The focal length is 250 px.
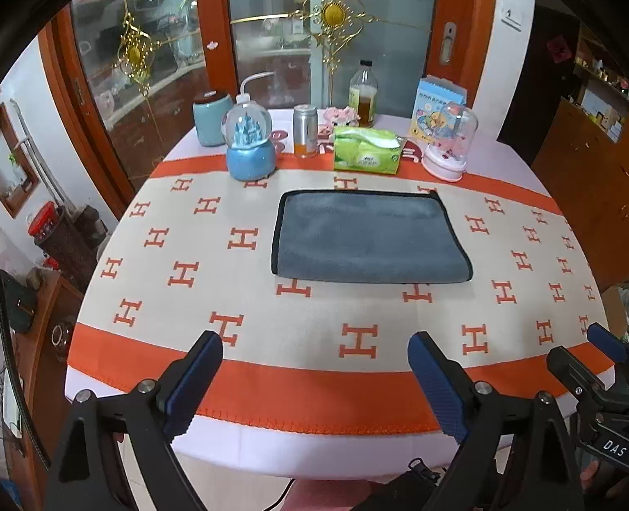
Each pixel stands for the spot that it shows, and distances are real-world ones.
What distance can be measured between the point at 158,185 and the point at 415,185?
57.4 cm

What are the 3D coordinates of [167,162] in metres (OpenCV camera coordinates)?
(-0.382, -0.248, 0.550)

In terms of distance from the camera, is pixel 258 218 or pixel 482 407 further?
pixel 258 218

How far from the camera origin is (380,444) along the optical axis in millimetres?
222

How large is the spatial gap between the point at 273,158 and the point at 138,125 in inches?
33.51

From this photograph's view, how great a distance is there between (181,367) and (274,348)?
0.23 metres

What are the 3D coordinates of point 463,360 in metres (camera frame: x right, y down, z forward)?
(0.203, 0.140, 0.277)

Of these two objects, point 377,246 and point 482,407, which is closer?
point 482,407

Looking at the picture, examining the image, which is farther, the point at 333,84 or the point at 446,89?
the point at 333,84

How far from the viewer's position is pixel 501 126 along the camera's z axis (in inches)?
26.08

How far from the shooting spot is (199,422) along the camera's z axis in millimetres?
231

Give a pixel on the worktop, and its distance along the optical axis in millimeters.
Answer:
[273, 394], 259 millimeters

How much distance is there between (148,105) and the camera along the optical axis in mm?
723

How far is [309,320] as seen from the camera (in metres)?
0.32

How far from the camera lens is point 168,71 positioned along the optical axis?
62.7 cm

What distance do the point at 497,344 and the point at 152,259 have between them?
0.57m

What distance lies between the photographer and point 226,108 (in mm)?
517

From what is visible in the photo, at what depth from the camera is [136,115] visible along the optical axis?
0.76 m
